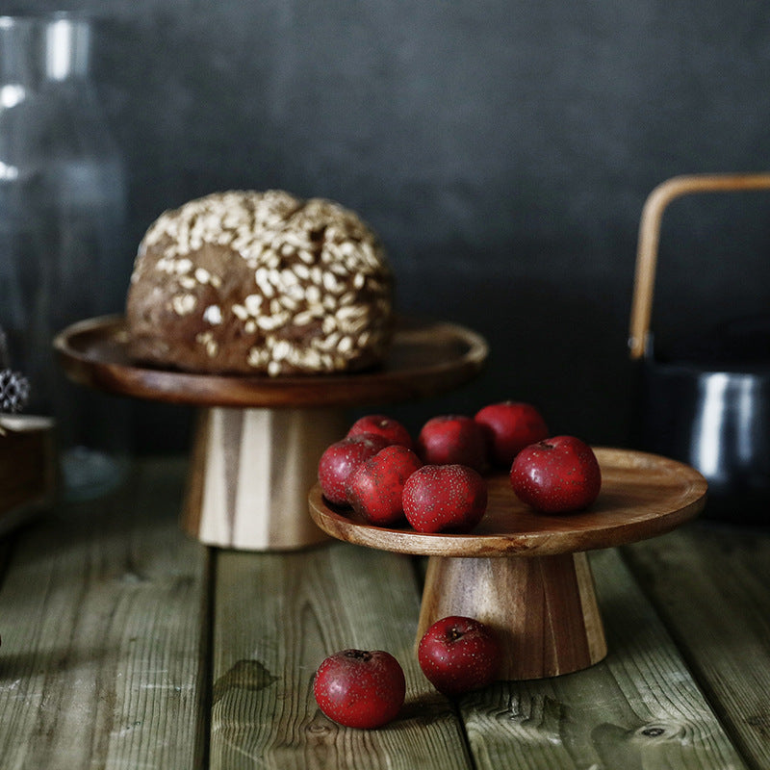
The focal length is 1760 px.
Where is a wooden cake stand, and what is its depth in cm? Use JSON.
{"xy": [269, 423], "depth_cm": 89.1}
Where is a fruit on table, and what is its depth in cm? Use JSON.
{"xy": [360, 687], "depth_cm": 70.8}
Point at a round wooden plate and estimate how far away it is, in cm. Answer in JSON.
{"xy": [393, 381], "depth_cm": 86.2}
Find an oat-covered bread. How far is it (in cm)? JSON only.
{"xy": [259, 287], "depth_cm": 85.7}
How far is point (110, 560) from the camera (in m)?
0.891
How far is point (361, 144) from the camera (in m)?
1.039
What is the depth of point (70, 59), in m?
0.953
